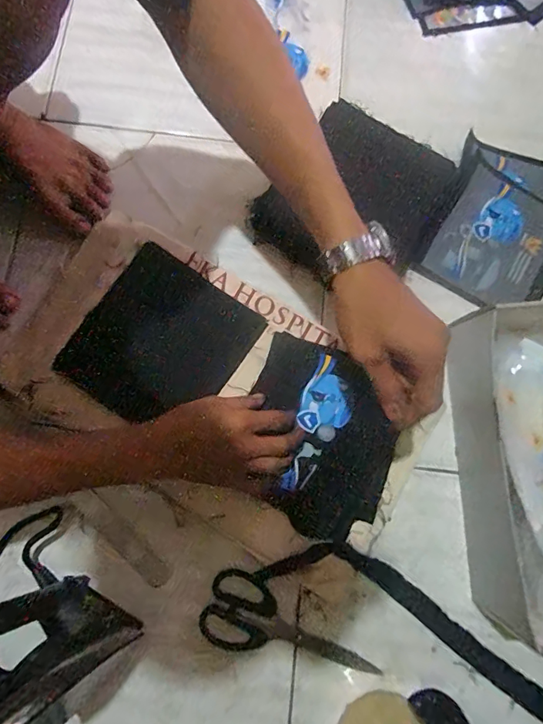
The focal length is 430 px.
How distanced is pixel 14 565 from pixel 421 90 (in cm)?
77.0

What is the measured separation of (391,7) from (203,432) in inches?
25.53

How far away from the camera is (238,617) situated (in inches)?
18.28

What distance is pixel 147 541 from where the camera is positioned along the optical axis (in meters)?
0.468

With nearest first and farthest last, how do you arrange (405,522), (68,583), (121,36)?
(68,583) → (405,522) → (121,36)

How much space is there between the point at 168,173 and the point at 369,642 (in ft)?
1.931

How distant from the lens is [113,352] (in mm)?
490

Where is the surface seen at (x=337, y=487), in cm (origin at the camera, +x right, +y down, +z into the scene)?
(7.0, 13.5, 48.4)

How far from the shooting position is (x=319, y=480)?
18.90 inches

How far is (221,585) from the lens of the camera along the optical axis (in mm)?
469

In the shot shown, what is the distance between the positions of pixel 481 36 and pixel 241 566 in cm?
75.8

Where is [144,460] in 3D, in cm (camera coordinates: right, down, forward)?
(-13.8, 10.5, 46.6)

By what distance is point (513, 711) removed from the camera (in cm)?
48.1

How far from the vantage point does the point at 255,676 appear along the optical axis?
472 mm

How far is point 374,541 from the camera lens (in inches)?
19.11

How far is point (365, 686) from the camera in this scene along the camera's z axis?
0.475 m

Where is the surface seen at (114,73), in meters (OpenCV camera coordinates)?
(-0.213, -0.389, 0.540)

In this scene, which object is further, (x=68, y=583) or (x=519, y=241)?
(x=519, y=241)

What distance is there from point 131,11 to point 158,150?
21.2 cm

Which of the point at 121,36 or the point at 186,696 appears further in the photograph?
the point at 121,36

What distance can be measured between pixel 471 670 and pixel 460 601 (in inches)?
2.57

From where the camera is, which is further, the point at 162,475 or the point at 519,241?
the point at 519,241

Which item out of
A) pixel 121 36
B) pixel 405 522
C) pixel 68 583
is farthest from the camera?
pixel 121 36
